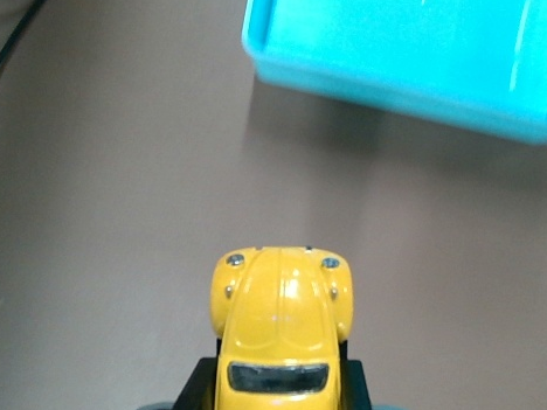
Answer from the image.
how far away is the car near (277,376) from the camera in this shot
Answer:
0.129 m
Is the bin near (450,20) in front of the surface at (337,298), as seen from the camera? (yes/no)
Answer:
no
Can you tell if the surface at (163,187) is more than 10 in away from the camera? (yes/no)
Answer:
yes
